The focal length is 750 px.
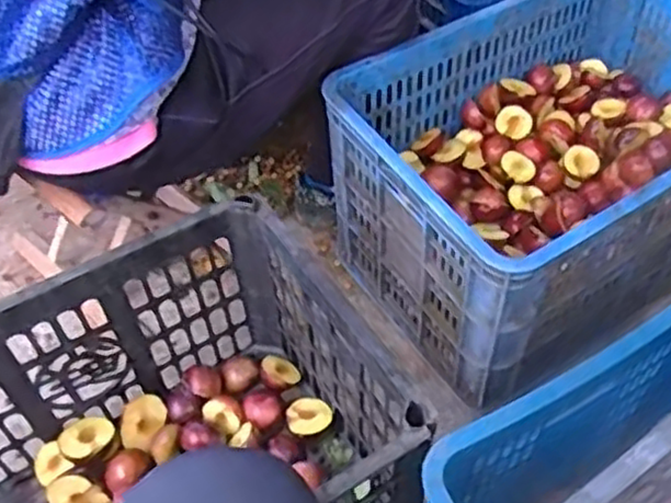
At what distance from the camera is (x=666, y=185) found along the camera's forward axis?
2.537ft

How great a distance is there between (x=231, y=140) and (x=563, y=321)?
443 millimetres

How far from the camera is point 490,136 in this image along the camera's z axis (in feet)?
3.539

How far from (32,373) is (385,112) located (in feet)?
1.739

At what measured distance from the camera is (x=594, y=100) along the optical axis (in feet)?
3.671

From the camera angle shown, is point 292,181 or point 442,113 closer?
point 442,113

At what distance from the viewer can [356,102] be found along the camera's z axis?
0.962m

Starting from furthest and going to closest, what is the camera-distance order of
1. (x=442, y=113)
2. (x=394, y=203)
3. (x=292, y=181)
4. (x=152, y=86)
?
(x=292, y=181)
(x=442, y=113)
(x=394, y=203)
(x=152, y=86)

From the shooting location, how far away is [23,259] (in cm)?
116.7

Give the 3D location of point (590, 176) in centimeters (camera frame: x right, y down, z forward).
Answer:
(35.3, -10.3, 102.8)

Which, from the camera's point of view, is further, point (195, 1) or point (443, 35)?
point (443, 35)

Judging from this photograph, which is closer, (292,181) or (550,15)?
(550,15)

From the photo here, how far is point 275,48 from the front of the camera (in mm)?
838

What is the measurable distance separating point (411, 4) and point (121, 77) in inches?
13.85

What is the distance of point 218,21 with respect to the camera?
32.85 inches

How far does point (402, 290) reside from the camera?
0.939 m

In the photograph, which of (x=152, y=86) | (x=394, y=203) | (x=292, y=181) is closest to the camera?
(x=152, y=86)

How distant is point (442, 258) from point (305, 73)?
263 millimetres

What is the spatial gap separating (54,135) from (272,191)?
495 mm

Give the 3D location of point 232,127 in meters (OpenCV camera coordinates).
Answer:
(-0.113, -0.137, 0.857)

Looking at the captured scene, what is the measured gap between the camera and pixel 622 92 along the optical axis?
1.116m

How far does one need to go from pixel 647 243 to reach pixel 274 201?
1.873 ft

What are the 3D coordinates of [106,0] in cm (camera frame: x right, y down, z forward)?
(-21.3, -23.5, 73.6)
